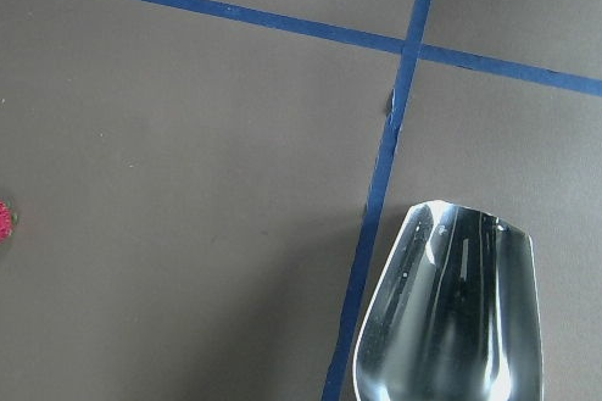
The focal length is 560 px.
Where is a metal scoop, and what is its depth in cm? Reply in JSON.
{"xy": [447, 358], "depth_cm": 31.9}
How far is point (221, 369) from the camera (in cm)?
34.4
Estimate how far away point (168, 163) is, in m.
0.37
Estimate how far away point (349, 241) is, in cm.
34.9
